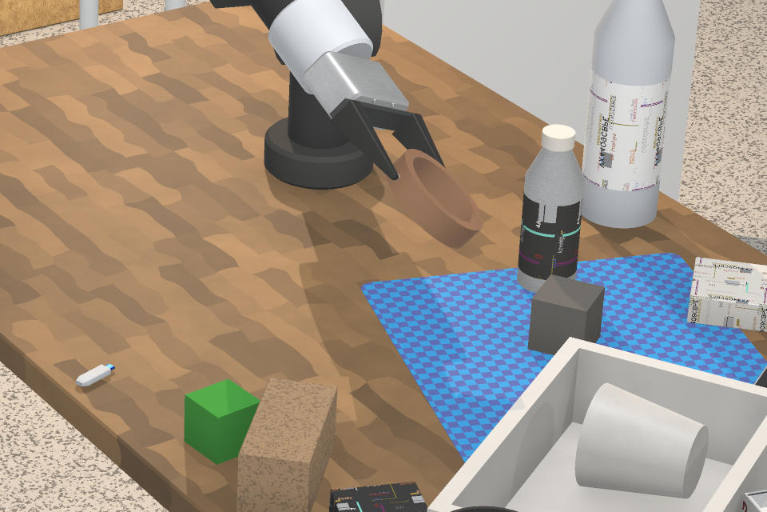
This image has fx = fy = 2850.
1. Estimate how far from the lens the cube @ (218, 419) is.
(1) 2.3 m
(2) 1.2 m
1
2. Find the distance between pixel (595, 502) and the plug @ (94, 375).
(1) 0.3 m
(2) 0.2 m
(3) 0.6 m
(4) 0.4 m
4
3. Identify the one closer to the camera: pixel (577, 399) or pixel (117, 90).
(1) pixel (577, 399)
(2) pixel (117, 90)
1
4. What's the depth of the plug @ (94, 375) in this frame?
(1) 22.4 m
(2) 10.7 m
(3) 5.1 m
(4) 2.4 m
4
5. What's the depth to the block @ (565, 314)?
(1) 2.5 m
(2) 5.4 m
1
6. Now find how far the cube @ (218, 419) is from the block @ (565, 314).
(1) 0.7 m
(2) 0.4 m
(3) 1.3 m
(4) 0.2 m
2
